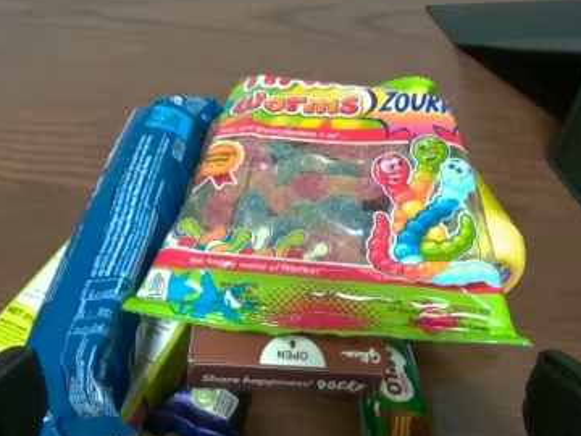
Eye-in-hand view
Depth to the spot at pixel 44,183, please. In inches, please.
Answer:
Estimated at 12.9 inches.
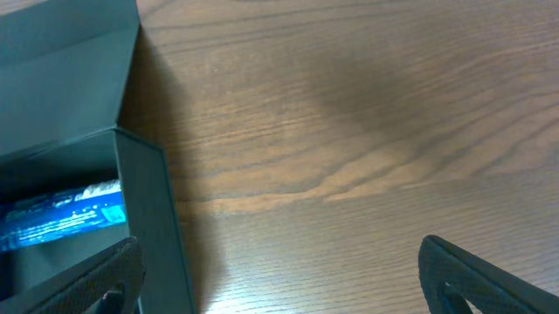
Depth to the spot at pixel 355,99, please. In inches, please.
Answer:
Estimated at 11.7 inches.
